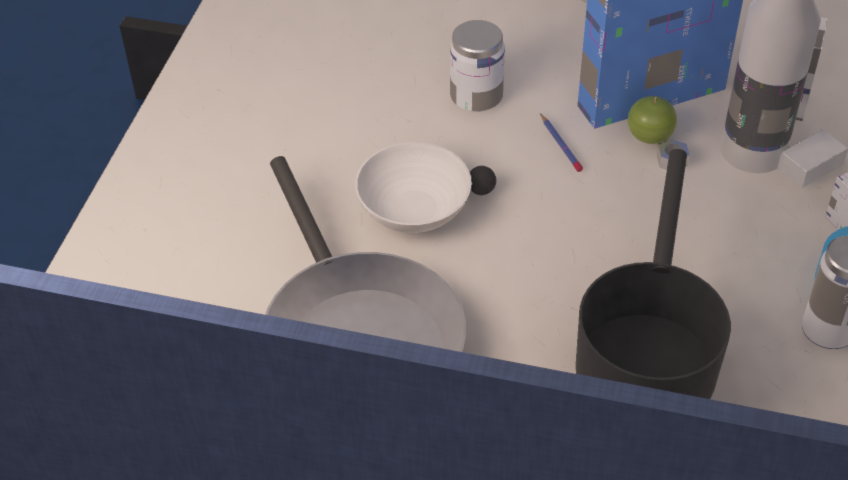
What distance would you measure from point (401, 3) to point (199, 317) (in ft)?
3.244

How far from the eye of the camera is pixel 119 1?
141.07 inches

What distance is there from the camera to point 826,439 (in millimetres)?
1095

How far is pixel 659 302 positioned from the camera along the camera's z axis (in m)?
1.624

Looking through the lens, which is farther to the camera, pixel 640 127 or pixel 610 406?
pixel 640 127

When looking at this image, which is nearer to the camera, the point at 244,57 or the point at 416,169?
the point at 416,169

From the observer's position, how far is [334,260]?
5.447 ft

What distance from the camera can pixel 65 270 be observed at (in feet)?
5.619

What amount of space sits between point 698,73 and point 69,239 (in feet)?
2.878

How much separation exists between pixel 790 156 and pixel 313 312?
66.2 centimetres

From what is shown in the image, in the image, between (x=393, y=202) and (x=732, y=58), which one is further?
(x=732, y=58)

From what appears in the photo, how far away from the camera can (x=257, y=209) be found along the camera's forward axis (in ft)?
5.837

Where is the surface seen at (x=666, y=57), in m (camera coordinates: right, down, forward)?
(0.327, -0.246, 1.826)

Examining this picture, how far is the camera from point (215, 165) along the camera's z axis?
183.6 centimetres

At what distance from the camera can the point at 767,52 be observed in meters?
1.663

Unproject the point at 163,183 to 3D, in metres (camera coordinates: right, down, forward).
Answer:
(-0.349, -0.076, 1.814)

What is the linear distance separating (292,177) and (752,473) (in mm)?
778
